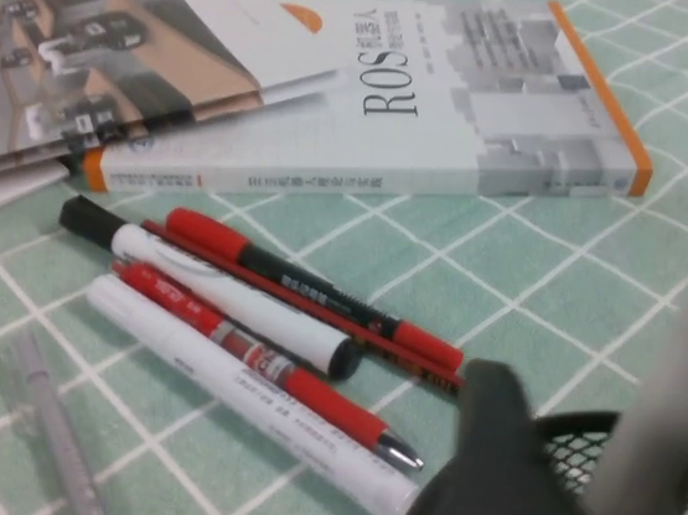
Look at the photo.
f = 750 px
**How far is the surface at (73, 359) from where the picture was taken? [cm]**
27.9 cm.

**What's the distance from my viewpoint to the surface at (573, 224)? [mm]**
348 mm.

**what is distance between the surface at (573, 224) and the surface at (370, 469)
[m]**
0.172 m.

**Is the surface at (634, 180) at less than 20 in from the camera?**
Yes.

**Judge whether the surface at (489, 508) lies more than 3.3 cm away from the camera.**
Yes.

